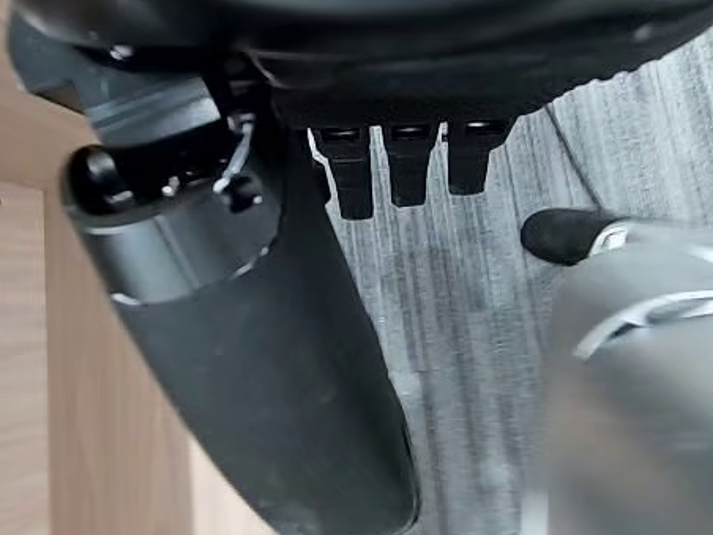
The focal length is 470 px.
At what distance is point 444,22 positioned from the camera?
0.05 meters

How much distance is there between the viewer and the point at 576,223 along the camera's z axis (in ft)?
1.76

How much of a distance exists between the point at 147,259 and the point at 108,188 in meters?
0.01

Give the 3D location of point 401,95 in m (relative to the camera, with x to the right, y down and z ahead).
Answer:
(0.006, -0.023, 0.064)

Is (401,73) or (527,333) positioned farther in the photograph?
(527,333)

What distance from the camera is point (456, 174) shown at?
13.6 centimetres

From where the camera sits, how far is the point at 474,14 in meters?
0.05

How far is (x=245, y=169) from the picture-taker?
0.195ft

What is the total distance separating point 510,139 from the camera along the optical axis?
0.60 m

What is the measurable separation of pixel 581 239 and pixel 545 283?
7.4 cm

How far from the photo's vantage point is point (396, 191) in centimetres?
14.7

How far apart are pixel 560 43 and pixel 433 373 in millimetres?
579

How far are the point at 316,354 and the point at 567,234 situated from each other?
526mm

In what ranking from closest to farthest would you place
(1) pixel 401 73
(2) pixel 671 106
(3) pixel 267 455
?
(1) pixel 401 73, (3) pixel 267 455, (2) pixel 671 106

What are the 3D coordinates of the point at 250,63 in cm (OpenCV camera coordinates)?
(-1.3, -2.5, 5.8)

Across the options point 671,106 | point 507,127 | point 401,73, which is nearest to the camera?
point 401,73

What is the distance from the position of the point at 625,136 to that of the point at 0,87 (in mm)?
633

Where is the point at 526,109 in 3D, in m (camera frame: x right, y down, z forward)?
(0.026, -0.025, 0.074)

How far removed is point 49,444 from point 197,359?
677 millimetres

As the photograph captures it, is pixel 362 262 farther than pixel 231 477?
Yes

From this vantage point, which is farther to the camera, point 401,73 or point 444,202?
point 444,202

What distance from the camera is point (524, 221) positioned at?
588 mm

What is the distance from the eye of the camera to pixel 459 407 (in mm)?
594
